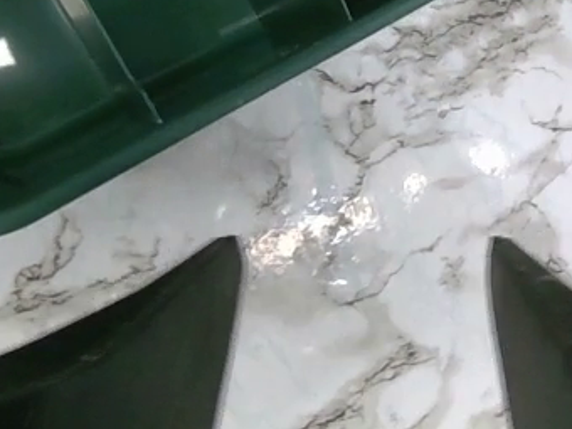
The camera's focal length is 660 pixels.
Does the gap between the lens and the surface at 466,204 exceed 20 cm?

yep

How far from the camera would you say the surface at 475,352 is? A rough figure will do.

Estimated at 31 cm.

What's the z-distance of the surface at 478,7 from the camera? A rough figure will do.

It's about 28 cm away.

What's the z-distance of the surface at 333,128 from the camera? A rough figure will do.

I'd say 27 cm.

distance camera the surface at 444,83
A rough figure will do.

Its depth is about 28 cm.

